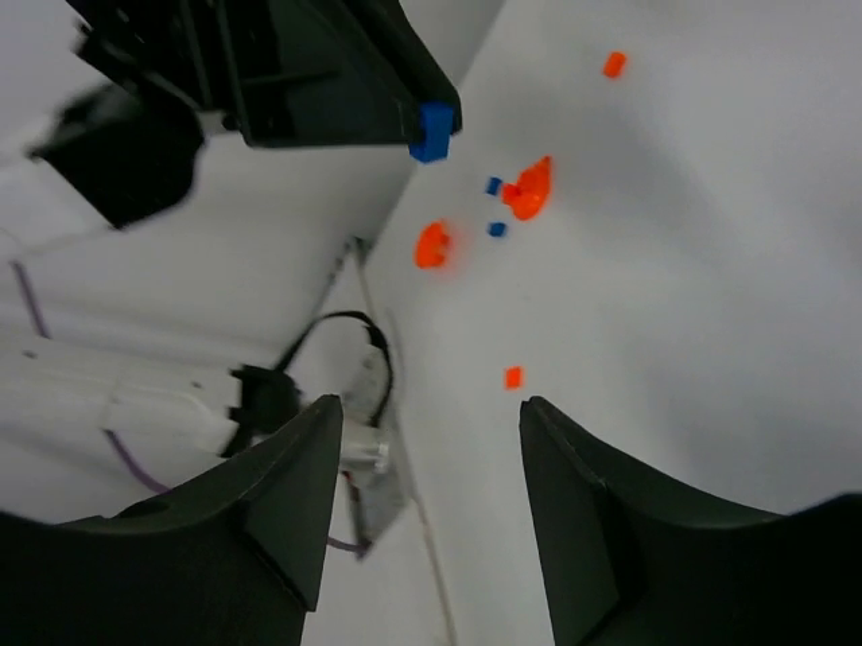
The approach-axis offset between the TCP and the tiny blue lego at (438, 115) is seven centimetres.
